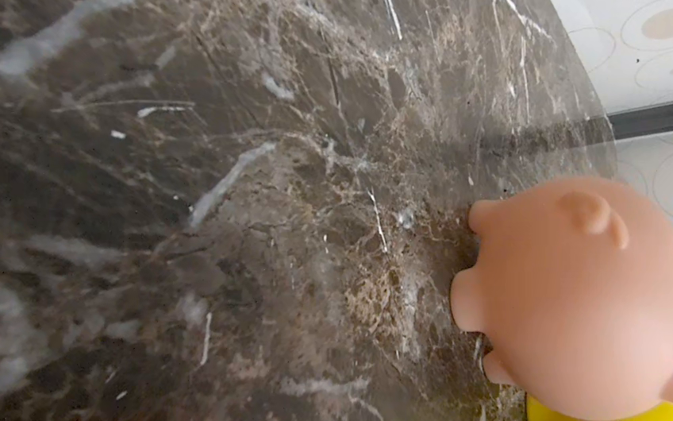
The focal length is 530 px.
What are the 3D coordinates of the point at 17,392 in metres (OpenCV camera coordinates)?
(-0.061, 0.032, 0.108)

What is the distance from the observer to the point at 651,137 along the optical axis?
797 millimetres

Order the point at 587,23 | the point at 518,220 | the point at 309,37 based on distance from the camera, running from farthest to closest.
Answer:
1. the point at 587,23
2. the point at 518,220
3. the point at 309,37

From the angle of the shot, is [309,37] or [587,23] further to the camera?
[587,23]

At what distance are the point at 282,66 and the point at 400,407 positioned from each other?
13.3cm

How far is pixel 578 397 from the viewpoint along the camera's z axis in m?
0.246

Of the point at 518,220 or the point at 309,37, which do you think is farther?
the point at 518,220

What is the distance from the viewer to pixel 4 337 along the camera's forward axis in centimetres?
10.7

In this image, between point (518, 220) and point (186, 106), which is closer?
point (186, 106)

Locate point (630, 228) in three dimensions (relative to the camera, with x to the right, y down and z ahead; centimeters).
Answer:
(12.8, 0.7, 22.4)

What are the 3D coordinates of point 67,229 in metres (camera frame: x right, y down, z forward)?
(-0.057, 0.004, 0.118)

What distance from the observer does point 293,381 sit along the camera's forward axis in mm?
169

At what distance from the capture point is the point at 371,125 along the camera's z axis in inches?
8.62

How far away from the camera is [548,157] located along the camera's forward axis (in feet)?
1.446

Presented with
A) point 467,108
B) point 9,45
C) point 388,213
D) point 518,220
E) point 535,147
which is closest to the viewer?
point 9,45

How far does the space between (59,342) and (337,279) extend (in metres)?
0.097

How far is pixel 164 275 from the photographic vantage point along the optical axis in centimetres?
13.6

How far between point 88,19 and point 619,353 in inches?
8.99

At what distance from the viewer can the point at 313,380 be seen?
0.580 ft

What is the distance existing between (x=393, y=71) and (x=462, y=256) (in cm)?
10.1

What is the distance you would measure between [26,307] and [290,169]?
0.086 metres

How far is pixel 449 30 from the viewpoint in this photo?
29.7 cm

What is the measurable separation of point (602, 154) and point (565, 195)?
19.02 inches
